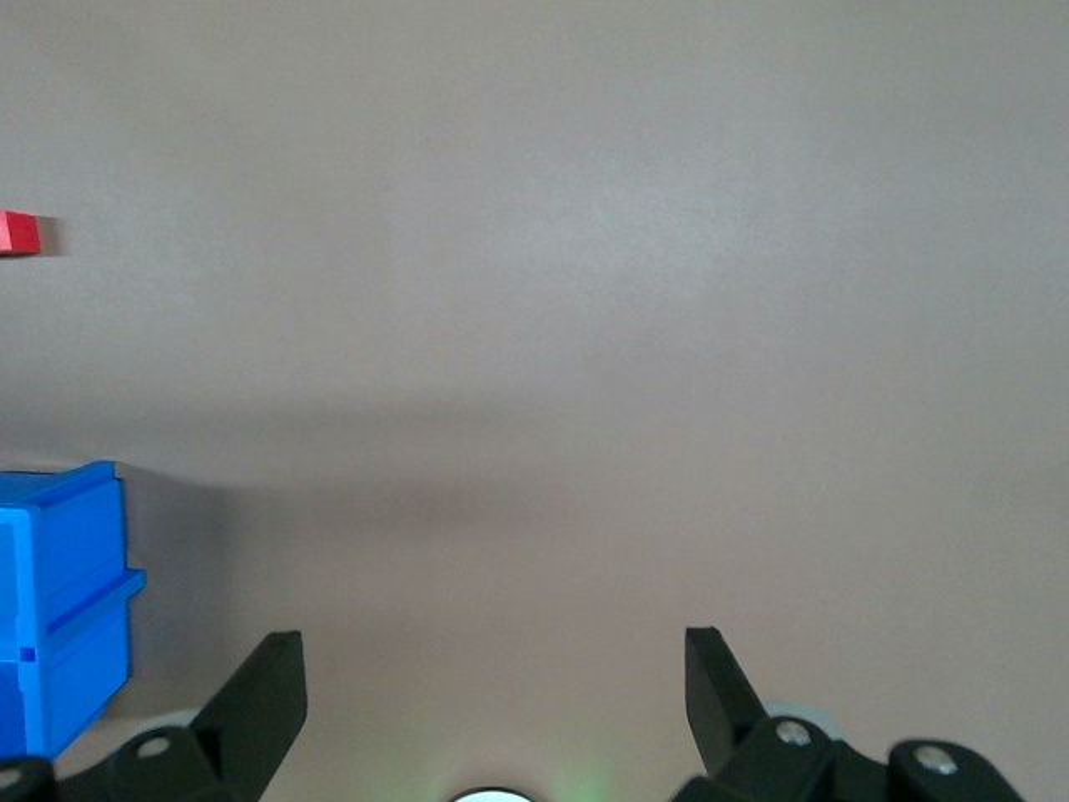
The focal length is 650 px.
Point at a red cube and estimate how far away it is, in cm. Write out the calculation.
Pixel: (20, 241)
Edge pixels: (20, 213), (20, 254)
Size in pixels = 254 - 213 = 41 px
Physical size ≈ 3.9 cm
Depth = focal length · physical size / size in pixels = 650 · 3.9 / 41 = 61.8 cm
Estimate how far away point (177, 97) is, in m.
0.602
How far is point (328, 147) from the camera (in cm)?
60.9
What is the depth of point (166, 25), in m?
0.592
